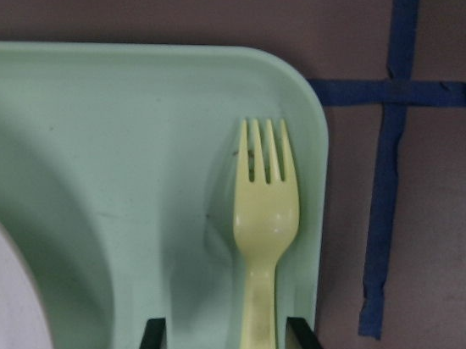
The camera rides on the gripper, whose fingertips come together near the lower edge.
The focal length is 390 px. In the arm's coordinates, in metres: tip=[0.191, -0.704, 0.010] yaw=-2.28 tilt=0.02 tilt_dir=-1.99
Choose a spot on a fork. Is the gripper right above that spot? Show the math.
Fork: pixel (265, 222)
Spot straight below the gripper: (223, 331)
Gap right in the picture ≈ 0.015 m
Gap up in the picture ≈ 0.050 m
Picture right, in the arm's axes = (cos(yaw), sin(yaw)) = (cos(-2.28), sin(-2.28)) = (-0.651, -0.759)
Picture up, in the arm's axes = (-sin(yaw), cos(yaw)) = (0.759, -0.651)
Move = gap right · picture right + gap up · picture up = 0.015 · (-0.651, -0.759) + 0.050 · (0.759, -0.651) = (0.028, -0.044) m
Target = tip + move = (0.191, -0.704) + (0.028, -0.044) = (0.219, -0.748) m
Distance to move = √(0.028² + (-0.044)²) = 0.052 m
Lined up (within 0.02 m)? 0.052 ≥ 0.02, so no
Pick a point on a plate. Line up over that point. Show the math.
Plate: pixel (97, 148)
Spot straight below the gripper: (223, 331)
Gap right in the picture ≈ -0.049 m
Gap up in the picture ≈ 0.079 m
Picture right, in the arm's axes = (cos(yaw), sin(yaw)) = (cos(-2.28), sin(-2.28)) = (-0.651, -0.759)
Picture up, in the arm's axes = (-sin(yaw), cos(yaw)) = (0.759, -0.651)
Move = gap right · picture right + gap up · picture up = -0.049 · (-0.651, -0.759) + 0.079 · (0.759, -0.651) = (0.092, -0.014) m
Target = tip + move = (0.191, -0.704) + (0.092, -0.014) = (0.283, -0.718) m
Distance to move = √(0.092² + (-0.014)²) = 0.093 m
Lined up before moving (within 0.02 m)? 0.093 ≥ 0.02, so no
